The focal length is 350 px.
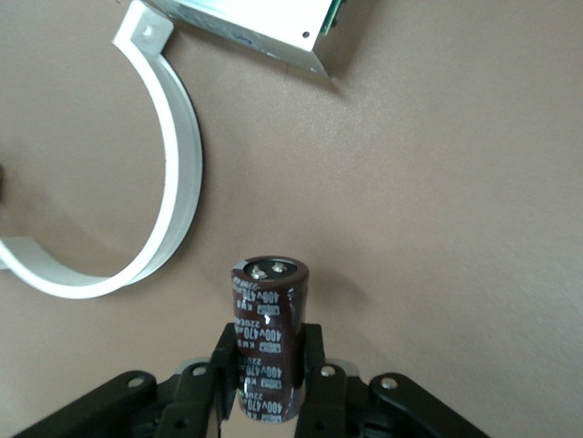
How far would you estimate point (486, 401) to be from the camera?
173 mm

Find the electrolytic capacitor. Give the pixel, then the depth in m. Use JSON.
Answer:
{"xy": [269, 333], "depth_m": 0.129}

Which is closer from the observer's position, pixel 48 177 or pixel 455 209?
pixel 455 209

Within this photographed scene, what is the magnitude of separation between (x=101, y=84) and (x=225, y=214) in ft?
0.372

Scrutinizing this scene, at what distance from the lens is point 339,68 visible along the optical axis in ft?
0.570

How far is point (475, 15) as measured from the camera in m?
0.155

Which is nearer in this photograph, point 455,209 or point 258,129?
point 455,209

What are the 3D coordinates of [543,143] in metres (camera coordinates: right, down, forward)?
(0.109, -0.035, 0.154)

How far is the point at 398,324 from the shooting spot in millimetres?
181

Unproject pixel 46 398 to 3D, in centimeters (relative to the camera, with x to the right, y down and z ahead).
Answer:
(-18.4, 13.0, 26.0)

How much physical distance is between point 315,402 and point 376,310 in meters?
0.095

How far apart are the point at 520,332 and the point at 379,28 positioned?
158 millimetres

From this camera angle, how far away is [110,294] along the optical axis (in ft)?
0.758

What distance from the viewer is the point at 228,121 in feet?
0.635

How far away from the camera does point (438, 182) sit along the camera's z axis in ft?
0.549

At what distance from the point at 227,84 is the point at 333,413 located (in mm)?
167

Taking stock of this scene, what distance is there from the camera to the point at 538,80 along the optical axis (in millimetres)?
151

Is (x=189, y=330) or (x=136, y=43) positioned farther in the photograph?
(x=189, y=330)
